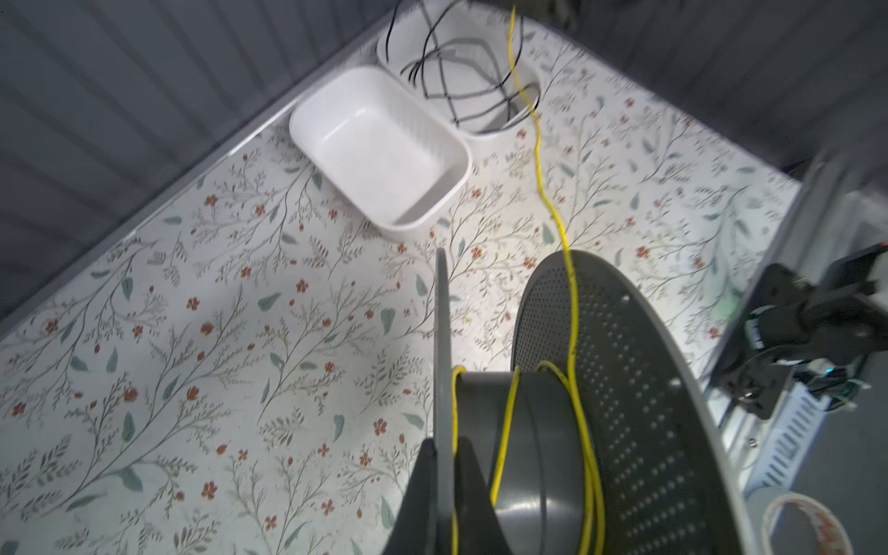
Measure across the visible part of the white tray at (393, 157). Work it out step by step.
True size ≈ 16.6 cm
Edge pixels: (338, 189), (421, 104)
Size in the image = sqrt((421 - 338)^2 + (189 - 104)^2) = 119 px
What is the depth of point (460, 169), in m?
0.434
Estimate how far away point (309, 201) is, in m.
0.462
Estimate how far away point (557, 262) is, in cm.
15.6
